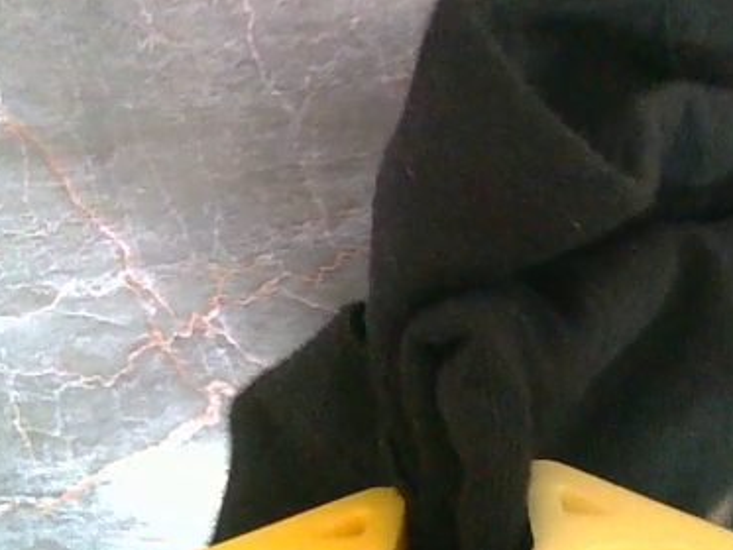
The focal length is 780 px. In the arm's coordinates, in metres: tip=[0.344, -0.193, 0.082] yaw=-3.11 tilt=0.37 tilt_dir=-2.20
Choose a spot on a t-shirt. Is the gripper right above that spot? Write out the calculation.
T-shirt: pixel (716, 219)
Going straight down, the gripper lands at: (460, 505)
Error right in the image ≈ 0.067 m
Error up in the image ≈ 0.023 m
Image right, in the arm's axes = (cos(yaw), sin(yaw)) = (cos(-3.11), sin(-3.11)) = (-1.000, -0.032)
Image up, in the arm's axes = (-sin(yaw), cos(yaw)) = (0.032, -1.000)
Move = error right * image right + error up * image up = 0.067 * (-1.000, -0.032) + 0.023 * (0.032, -1.000) = (-0.066, -0.025) m
Target = tip + move = (0.344, -0.193) + (-0.066, -0.025) = (0.278, -0.218) m
Distance to move = sqrt((-0.066)^2 + (-0.025)^2) = 0.071 m
Lined up (within 0.02 m)? 0.071 >= 0.02, so no
